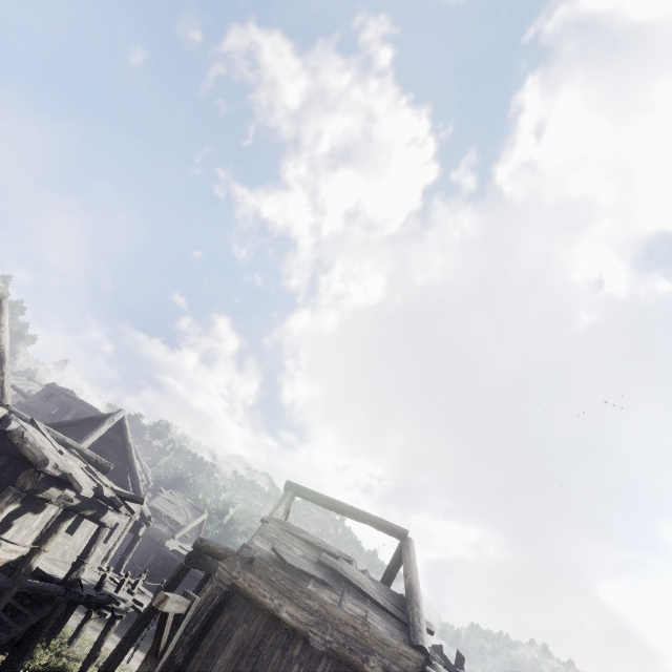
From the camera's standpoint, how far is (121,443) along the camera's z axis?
60.5ft

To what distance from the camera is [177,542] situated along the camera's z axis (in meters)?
26.6

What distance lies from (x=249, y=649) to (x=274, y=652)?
21.4 inches

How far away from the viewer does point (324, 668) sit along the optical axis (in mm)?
7133

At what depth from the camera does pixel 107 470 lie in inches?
517

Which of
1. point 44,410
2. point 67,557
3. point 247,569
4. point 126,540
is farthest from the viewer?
point 44,410

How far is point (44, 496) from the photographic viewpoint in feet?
30.0

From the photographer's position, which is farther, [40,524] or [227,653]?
[40,524]

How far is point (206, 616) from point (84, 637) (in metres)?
15.2

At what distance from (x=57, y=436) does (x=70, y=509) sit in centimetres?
388

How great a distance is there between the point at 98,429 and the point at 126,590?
7.36 m

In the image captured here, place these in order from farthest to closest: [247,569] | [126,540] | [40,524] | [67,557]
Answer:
[126,540] > [67,557] > [40,524] > [247,569]

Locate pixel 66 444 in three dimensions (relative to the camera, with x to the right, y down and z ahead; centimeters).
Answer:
(-1023, 413, 1276)

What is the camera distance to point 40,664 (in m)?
12.3

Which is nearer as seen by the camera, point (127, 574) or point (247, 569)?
point (247, 569)

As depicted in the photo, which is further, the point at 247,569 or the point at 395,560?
the point at 395,560

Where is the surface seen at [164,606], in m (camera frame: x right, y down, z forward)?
(-2.63, 4.14, 5.15)

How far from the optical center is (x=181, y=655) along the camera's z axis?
6.87 meters

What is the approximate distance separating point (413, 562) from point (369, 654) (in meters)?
4.04

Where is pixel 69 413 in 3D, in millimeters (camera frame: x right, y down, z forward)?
(-25288, 7332, 31922)

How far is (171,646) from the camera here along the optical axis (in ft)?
19.2

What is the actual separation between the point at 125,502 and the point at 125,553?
840 cm

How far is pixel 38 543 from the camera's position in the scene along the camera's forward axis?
9.61 m
